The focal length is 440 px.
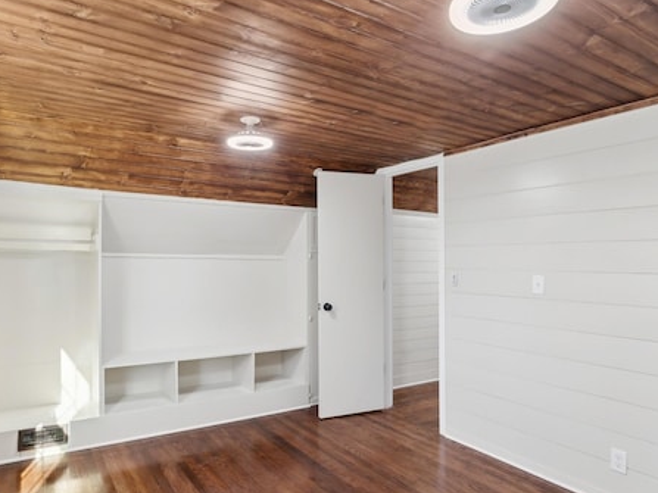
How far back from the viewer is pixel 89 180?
10.2 feet

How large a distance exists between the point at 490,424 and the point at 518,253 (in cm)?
125

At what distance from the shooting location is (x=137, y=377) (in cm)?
364

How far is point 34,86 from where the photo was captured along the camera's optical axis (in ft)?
6.90

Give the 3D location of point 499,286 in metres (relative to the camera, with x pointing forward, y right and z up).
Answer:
(3.29, 1.19, -0.29)

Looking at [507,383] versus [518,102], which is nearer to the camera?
[518,102]

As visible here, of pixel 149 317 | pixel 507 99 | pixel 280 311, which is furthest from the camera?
pixel 280 311

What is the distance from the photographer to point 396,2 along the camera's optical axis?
160 cm

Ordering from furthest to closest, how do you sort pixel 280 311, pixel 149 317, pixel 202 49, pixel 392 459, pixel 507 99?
pixel 280 311 → pixel 149 317 → pixel 392 459 → pixel 507 99 → pixel 202 49

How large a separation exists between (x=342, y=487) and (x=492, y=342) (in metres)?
1.49

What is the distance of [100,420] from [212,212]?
1.89m

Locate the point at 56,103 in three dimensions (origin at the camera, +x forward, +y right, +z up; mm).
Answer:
(2328, -1514, 791)

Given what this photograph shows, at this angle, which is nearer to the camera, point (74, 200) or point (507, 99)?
point (507, 99)

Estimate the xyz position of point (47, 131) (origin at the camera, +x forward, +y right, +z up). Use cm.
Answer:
(264, -179, 73)

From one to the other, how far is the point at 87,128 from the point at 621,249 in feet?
10.7

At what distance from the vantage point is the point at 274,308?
445 centimetres

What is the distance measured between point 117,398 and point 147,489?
123cm

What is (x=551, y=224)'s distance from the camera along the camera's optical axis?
9.88 feet

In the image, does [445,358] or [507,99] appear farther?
[445,358]

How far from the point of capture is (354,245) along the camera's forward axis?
4037 mm

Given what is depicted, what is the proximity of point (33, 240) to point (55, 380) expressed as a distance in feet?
3.77

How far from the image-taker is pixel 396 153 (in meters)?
3.74

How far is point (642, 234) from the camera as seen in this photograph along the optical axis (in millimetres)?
2643
